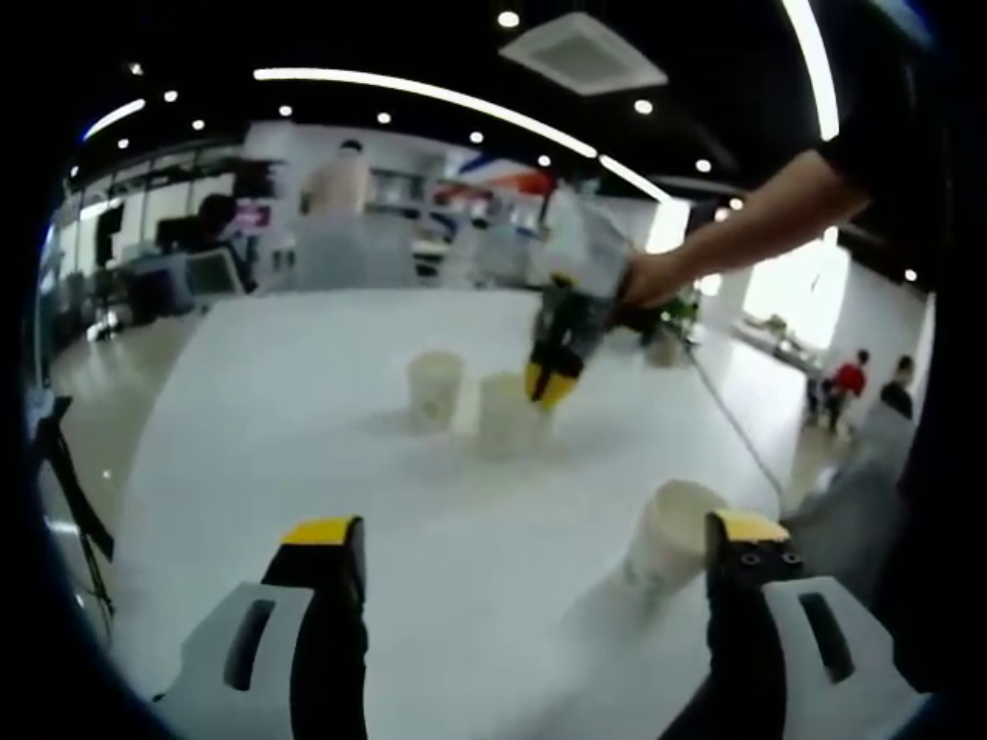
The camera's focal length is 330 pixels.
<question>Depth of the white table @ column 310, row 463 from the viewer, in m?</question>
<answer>0.281 meters.</answer>
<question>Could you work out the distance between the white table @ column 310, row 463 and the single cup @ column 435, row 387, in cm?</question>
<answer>17.2 centimeters.</answer>
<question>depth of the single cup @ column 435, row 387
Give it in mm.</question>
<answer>379 millimeters.</answer>
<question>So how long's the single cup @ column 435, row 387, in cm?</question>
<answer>9.5 centimeters.</answer>
